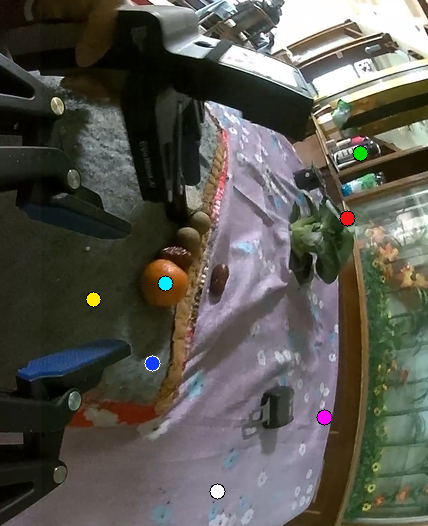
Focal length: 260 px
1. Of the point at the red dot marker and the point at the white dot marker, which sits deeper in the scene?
the point at the red dot marker
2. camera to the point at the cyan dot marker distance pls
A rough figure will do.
~17 centimeters
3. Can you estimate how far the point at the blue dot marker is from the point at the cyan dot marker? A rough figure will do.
~6 centimeters
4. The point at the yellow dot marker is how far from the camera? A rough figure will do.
~16 centimeters
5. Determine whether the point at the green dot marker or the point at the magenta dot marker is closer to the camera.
the point at the magenta dot marker
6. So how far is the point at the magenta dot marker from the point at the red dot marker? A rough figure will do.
~39 centimeters
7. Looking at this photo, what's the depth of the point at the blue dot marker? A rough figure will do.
~17 centimeters
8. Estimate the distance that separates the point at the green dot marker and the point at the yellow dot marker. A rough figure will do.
~207 centimeters
